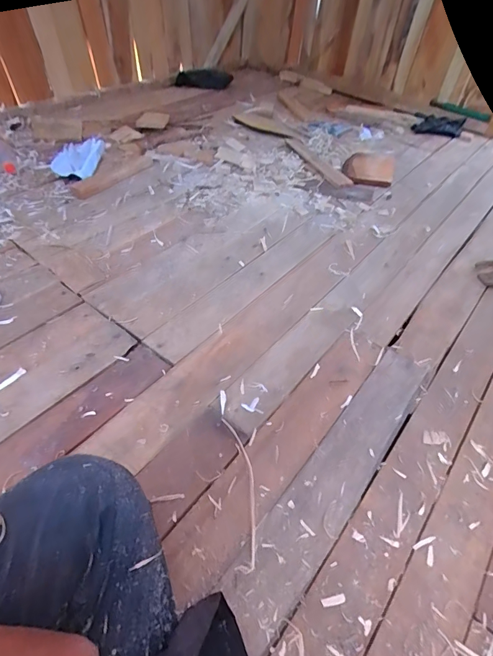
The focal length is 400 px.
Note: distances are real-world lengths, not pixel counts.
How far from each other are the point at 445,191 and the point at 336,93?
3.101 ft

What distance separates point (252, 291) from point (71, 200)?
0.58 metres

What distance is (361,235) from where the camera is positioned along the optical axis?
1.08 meters

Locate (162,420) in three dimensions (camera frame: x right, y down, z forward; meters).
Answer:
(-0.140, 0.154, 0.666)

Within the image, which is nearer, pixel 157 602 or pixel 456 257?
pixel 157 602

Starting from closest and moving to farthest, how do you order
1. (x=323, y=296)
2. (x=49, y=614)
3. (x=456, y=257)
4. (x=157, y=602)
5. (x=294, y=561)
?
(x=49, y=614)
(x=157, y=602)
(x=294, y=561)
(x=323, y=296)
(x=456, y=257)

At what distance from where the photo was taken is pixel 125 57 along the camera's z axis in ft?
5.25

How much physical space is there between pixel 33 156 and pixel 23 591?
4.252 ft

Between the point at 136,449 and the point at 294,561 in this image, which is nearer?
the point at 294,561

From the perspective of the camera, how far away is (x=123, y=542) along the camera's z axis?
1.088 feet

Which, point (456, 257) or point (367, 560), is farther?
point (456, 257)

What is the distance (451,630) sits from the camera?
490 mm

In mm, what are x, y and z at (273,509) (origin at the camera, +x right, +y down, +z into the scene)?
(39, 261, 575)

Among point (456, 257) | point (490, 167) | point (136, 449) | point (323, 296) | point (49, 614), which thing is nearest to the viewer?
point (49, 614)

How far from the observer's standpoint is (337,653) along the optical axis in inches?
18.43

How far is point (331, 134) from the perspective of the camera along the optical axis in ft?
5.00

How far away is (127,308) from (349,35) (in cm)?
173.2

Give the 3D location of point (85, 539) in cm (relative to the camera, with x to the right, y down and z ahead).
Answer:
(-12.7, 16.7, 31.6)

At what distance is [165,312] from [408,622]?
2.107 feet

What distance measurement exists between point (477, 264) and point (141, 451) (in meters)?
0.90

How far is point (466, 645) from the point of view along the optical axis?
480mm

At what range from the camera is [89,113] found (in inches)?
61.92

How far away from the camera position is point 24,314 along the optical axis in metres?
0.80
